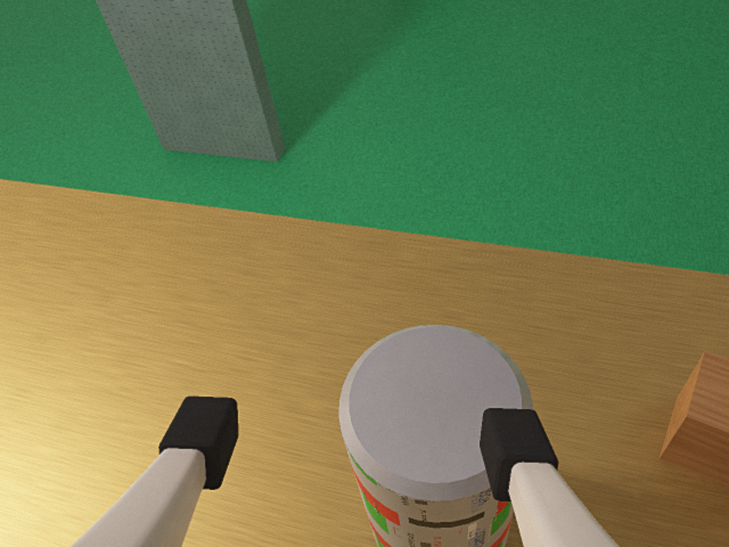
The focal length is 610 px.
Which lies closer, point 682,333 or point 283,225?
point 682,333

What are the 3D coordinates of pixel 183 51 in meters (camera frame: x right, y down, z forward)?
(-0.455, -0.558, 1.532)

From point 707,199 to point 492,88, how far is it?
2.308 feet

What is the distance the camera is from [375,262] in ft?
1.341

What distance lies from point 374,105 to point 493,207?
1.870 ft

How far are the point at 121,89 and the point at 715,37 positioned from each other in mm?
1950

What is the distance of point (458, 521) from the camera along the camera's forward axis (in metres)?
0.203

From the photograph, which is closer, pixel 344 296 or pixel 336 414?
pixel 336 414

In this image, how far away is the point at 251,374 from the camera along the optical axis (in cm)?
36.3

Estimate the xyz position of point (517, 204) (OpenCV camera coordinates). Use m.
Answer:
(0.386, -0.174, 1.533)

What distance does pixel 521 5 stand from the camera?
216.1 centimetres

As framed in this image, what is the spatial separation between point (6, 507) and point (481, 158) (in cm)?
149.3

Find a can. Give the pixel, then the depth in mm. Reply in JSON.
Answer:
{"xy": [428, 435], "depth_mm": 197}

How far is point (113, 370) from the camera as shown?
0.376m

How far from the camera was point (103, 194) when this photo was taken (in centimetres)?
48.7

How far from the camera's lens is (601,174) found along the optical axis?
156.8cm

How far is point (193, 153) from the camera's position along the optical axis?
181.7cm

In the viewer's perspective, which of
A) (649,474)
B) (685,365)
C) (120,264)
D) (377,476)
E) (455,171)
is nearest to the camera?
(377,476)
